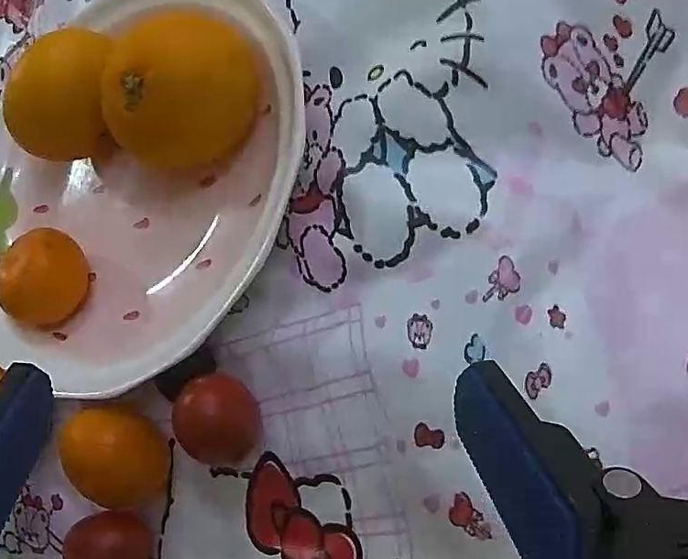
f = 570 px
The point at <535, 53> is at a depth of 7 inches.
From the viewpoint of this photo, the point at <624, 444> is 5 inches away.
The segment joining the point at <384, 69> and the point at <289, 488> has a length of 6 inches.
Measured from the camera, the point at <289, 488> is 7 inches away.
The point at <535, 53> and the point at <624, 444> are 5 inches apart.
